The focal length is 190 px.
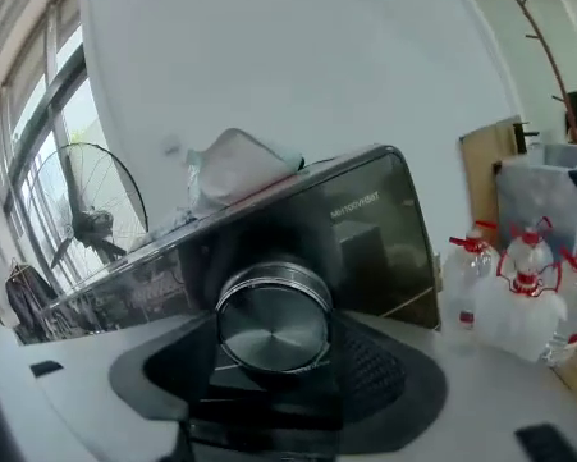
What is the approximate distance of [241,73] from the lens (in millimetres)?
783

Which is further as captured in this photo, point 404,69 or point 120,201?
point 120,201

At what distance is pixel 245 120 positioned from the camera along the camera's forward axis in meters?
0.867

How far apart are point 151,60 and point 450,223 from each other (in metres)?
2.053

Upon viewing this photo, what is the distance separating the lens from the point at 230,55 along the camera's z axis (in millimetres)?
746

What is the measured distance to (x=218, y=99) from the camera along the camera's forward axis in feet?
2.708

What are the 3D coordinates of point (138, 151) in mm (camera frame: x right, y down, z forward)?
(-880, -465, 898)

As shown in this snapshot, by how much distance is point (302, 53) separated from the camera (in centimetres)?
75.0

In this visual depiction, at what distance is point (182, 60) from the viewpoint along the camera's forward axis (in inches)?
29.07

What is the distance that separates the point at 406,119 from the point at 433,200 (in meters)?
0.478

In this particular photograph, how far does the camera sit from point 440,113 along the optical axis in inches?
32.72

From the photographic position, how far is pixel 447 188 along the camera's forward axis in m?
0.968

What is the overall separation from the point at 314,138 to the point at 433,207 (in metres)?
0.800

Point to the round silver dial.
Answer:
[273, 321]

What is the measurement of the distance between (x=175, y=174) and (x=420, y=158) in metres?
1.358

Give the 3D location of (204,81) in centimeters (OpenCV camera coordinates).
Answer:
(-42.9, -78.0, 78.8)

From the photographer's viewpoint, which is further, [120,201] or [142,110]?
[120,201]

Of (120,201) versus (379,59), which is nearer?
(379,59)
